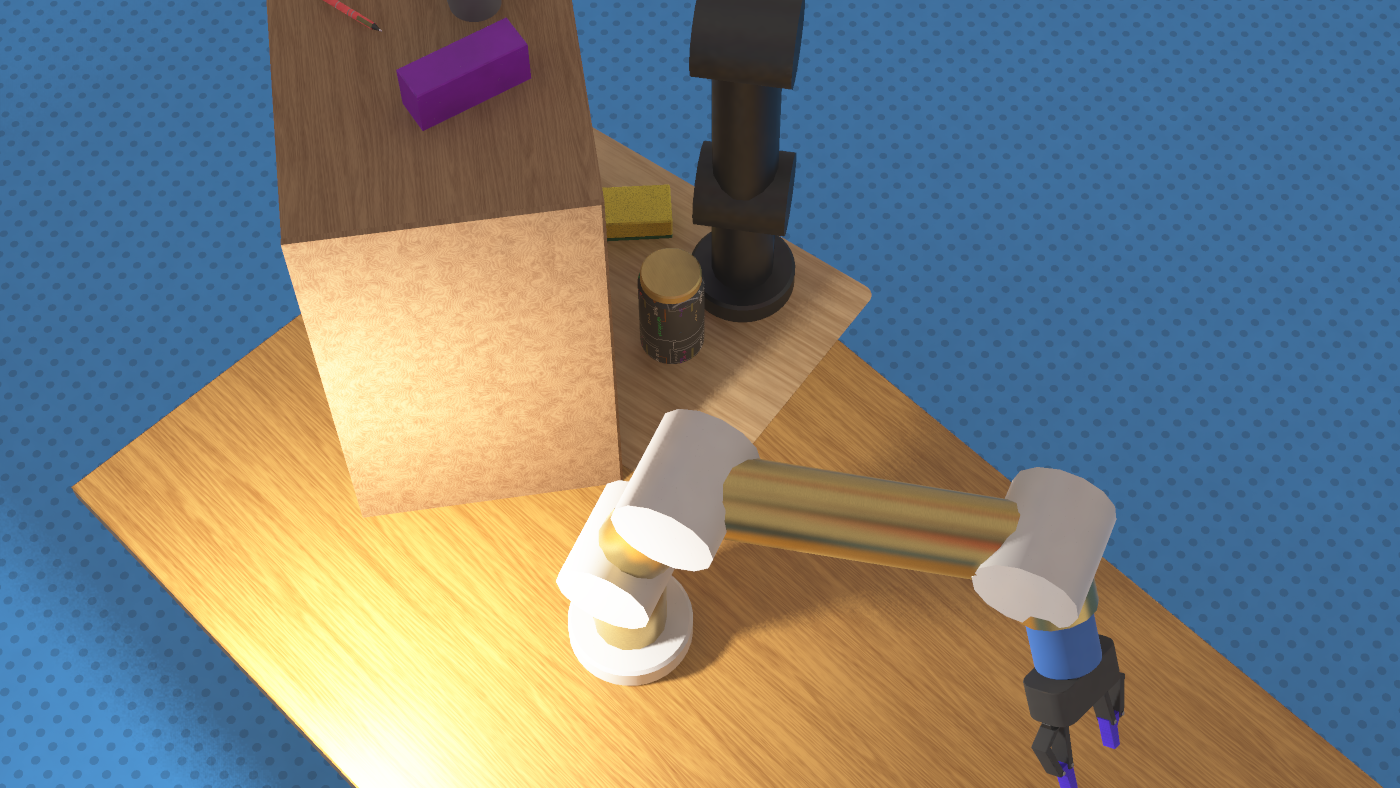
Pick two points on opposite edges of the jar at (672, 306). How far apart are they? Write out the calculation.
Actual span ≈ 7.6 cm
Opposite edges: (639, 306), (703, 306)
Span in the image = 703 − 639 = 64 px
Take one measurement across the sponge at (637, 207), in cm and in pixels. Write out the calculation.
Actual span ≈ 7.0 cm
Opposite edges: (636, 186), (639, 239)
Span in the image = √((639 − 636)² + (239 − 186)²) = 53 px
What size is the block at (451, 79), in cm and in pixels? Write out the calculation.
Actual span ≈ 13.4 cm
Opposite edges: (403, 103), (526, 43)
Span in the image = √((526 − 403)² + (103 − 43)²) = 137 px
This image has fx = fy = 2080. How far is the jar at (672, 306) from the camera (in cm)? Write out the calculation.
Depth = focal length × actual span / span in the image = 2080 × 7.6 / 64 = 247.0 cm
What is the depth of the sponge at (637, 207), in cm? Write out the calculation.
Depth = focal length × actual span / span in the image = 2080 × 7.0 / 53 = 274.7 cm
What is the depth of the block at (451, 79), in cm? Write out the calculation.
Depth = focal length × actual span / span in the image = 2080 × 13.4 / 137 = 203.4 cm
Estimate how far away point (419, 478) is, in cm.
239.3
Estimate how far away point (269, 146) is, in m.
3.57
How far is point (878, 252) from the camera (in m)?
3.46
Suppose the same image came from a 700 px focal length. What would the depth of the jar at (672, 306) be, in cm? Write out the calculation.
Depth = focal length × actual span / span in the image = 700 × 7.6 / 64 = 83.1 cm
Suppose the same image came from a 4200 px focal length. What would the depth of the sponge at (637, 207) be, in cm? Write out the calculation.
Depth = focal length × actual span / span in the image = 4200 × 7.0 / 53 = 554.7 cm
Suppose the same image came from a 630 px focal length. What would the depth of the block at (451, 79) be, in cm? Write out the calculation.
Depth = focal length × actual span / span in the image = 630 × 13.4 / 137 = 61.6 cm
